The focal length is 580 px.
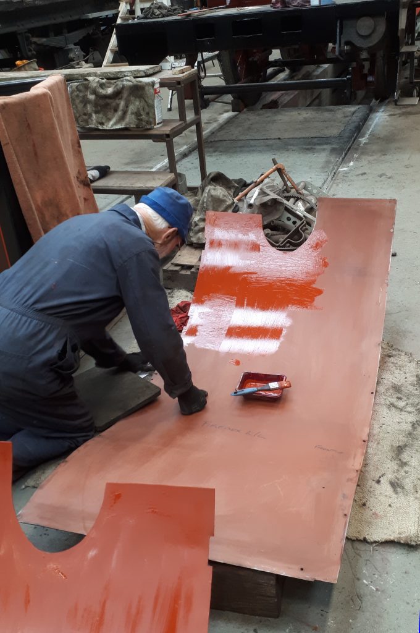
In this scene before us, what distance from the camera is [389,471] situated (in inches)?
92.7

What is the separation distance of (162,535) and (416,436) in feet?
4.43

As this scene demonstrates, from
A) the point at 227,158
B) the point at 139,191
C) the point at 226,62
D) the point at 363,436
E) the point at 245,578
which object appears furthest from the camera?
the point at 226,62

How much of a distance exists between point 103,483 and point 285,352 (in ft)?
3.77

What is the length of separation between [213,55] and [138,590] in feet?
28.8

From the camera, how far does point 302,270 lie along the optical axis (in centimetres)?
326

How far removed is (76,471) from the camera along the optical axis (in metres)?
2.29

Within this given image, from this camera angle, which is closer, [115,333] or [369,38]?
[115,333]

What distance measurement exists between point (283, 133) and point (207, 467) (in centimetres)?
566

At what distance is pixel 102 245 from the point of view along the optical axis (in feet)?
7.54

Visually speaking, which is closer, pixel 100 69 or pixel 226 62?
pixel 100 69

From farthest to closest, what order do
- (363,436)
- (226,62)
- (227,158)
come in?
1. (226,62)
2. (227,158)
3. (363,436)

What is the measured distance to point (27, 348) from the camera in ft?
7.56

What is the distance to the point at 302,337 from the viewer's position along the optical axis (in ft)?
9.70

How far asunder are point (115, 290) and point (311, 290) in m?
1.25

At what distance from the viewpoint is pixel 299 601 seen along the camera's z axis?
1924 mm

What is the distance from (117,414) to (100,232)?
873 mm

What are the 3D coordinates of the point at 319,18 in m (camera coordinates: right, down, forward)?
(1.18, -3.23, 6.25)

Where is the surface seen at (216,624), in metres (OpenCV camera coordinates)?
(0.02, 1.01, 1.89)

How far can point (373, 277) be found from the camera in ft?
10.2

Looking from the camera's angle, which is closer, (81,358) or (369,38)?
(81,358)

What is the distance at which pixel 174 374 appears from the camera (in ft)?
7.90

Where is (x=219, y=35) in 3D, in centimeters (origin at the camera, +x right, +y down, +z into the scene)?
(11, -321, 660)
